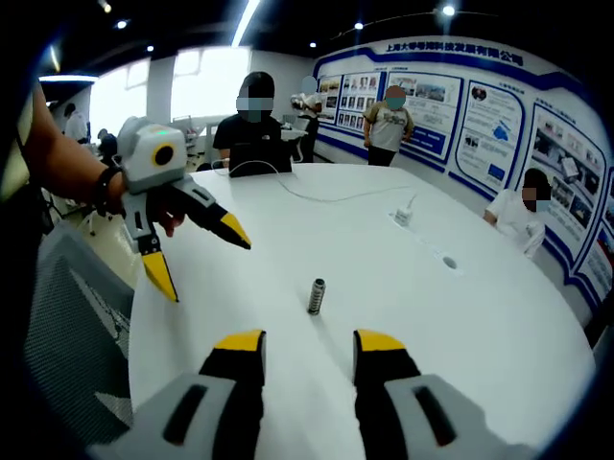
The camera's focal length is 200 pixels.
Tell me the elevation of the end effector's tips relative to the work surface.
10.4 cm
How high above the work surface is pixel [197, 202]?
12.7 cm
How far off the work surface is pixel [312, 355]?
0.0 cm
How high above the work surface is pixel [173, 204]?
12.1 cm
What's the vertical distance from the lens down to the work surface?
22.5 cm
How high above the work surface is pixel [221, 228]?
10.1 cm
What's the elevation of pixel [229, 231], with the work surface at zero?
9.9 cm
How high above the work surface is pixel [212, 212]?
11.6 cm
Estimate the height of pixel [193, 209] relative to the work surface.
11.7 cm
